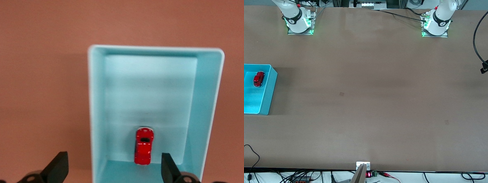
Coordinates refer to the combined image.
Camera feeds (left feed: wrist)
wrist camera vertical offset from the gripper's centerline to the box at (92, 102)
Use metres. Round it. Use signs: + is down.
-0.03
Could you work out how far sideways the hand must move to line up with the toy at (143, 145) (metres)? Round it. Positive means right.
0.06
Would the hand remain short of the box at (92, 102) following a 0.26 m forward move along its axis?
No.
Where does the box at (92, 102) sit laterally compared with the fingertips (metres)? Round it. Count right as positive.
-0.06
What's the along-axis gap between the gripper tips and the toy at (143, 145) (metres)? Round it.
0.23
